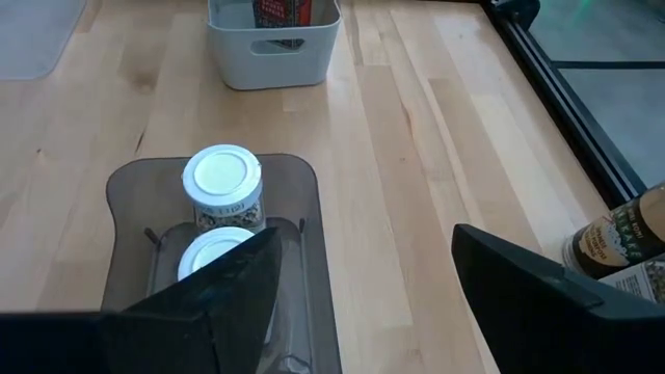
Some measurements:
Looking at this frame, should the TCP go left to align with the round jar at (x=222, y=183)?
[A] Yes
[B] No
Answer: A
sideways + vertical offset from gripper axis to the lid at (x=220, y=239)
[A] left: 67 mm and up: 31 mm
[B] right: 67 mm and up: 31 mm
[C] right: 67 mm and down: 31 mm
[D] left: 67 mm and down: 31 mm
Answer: D
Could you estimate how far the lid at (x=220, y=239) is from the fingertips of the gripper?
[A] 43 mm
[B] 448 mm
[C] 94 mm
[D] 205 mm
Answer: C
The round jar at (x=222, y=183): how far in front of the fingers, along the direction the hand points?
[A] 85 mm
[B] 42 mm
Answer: A
